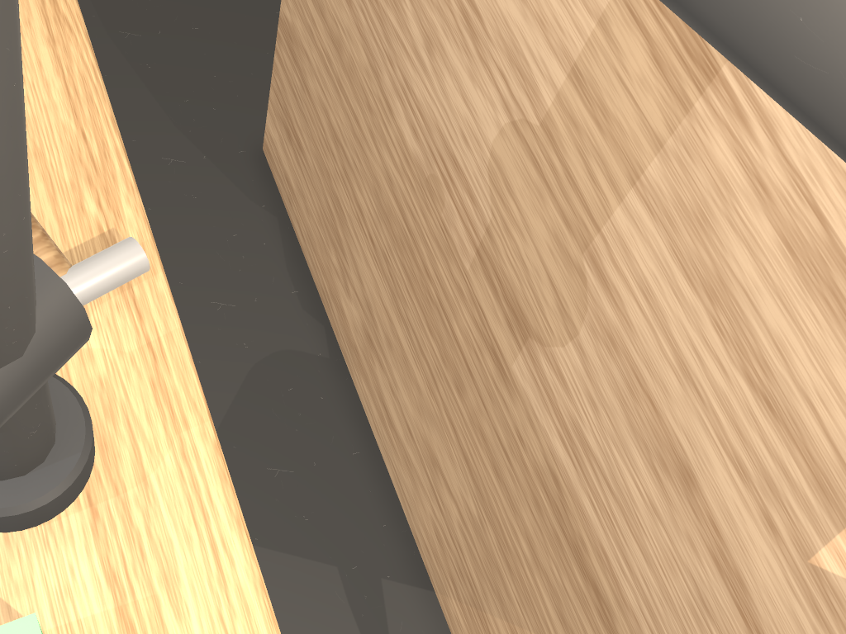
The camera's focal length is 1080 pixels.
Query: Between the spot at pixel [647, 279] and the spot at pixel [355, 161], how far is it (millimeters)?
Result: ~577 mm
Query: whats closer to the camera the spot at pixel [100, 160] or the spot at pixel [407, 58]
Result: the spot at pixel [100, 160]
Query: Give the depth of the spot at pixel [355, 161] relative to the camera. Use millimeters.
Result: ~1248 mm
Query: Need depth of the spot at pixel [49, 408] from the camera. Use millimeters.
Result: ~612 mm
